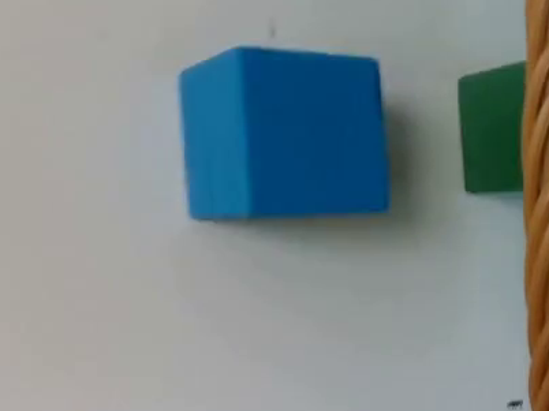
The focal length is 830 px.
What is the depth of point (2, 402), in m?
0.253
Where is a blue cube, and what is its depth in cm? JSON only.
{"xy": [284, 134], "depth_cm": 26.1}
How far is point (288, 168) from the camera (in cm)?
26.1
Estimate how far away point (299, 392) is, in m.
0.306
